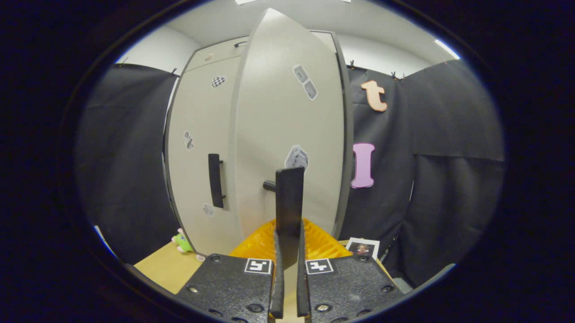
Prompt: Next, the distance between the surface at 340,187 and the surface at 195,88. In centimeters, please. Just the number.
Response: 51.7

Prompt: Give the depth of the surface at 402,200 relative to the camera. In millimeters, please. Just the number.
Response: 794

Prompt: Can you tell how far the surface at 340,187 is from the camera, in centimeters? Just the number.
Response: 30.8

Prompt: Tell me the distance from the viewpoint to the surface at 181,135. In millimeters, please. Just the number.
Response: 327

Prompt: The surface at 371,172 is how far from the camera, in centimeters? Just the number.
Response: 82.4

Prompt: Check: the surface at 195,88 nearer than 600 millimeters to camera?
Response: Yes.

